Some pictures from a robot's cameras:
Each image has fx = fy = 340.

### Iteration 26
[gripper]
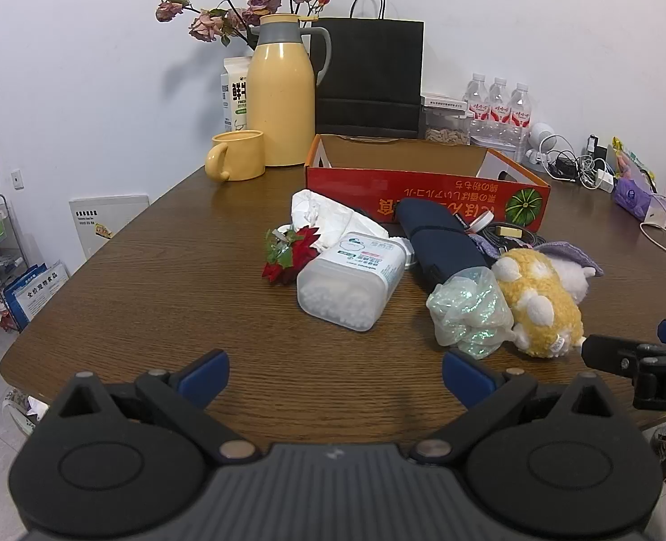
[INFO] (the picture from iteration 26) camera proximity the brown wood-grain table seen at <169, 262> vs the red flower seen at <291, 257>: The red flower

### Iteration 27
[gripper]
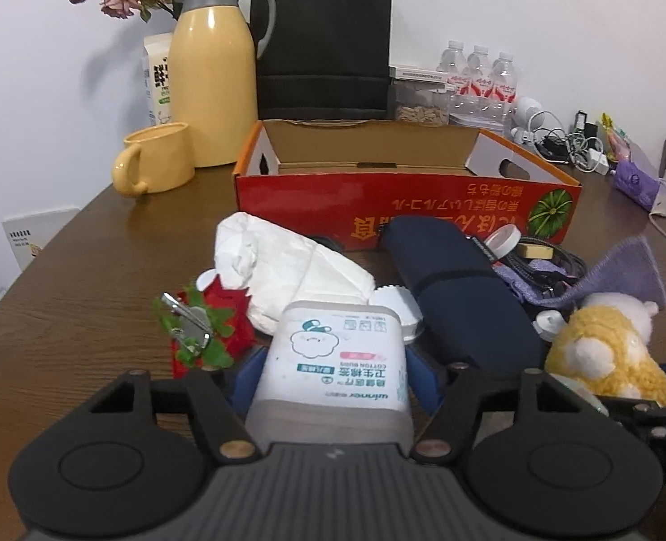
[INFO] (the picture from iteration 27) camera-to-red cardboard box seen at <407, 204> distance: 0.257 m
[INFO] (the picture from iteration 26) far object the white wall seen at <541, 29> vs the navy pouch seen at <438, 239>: The white wall

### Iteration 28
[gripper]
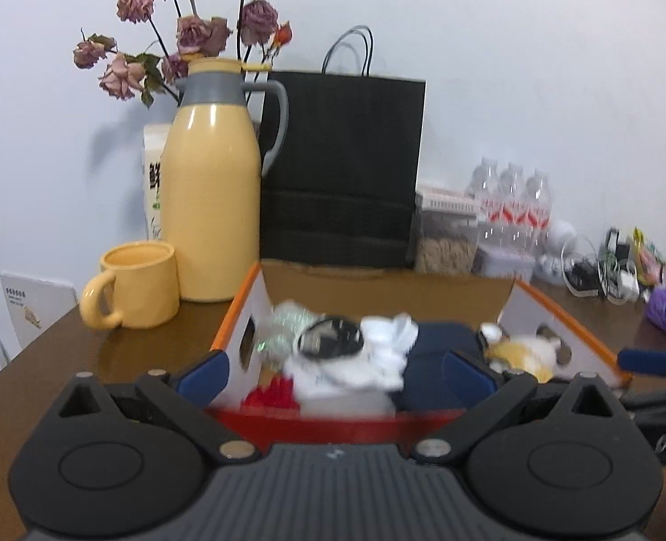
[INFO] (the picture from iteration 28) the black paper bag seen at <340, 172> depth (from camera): 0.515 m
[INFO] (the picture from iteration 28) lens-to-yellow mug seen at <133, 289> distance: 0.322 m
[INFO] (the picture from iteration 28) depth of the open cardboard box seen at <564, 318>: 0.291 m
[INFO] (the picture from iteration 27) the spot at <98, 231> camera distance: 0.317 m
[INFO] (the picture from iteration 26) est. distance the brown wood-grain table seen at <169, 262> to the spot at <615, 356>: 0.398 m
